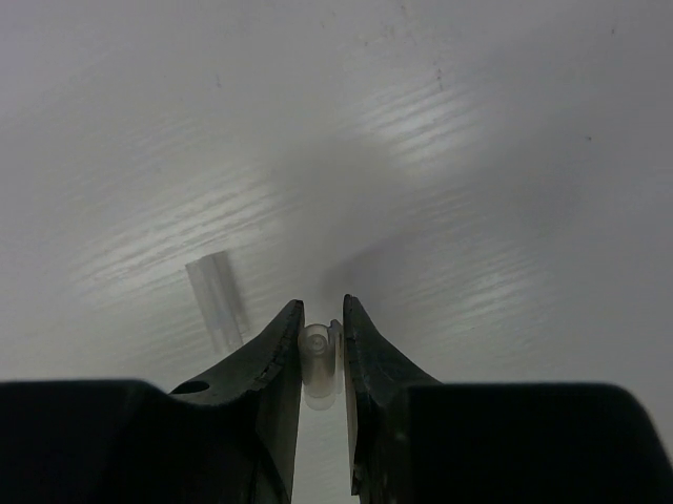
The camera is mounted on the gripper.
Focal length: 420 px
Work out how far the surface at [117, 155] is from the camera's viewpoint. Answer in metres. -> 0.16 m
Estimate the camera's range to the surface at [582, 334]. Answer in metres. -> 0.17 m
Could you estimate how far the surface at [18, 428] is from the camera, in metres? -> 0.03 m
